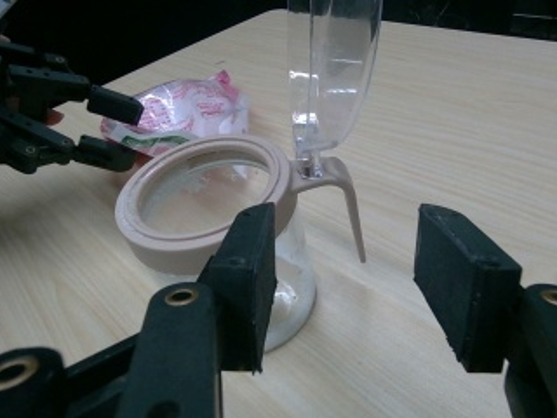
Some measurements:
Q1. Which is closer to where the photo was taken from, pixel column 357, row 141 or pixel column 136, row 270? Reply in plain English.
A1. I'd say pixel column 136, row 270.

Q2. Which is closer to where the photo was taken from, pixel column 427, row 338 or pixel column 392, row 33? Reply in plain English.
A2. I'd say pixel column 427, row 338.

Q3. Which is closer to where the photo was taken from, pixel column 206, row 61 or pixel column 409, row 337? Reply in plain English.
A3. I'd say pixel column 409, row 337.

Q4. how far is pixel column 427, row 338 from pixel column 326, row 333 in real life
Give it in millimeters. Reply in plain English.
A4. Estimated: 54 millimetres.

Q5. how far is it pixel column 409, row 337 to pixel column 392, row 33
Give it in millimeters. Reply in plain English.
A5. roughly 452 millimetres

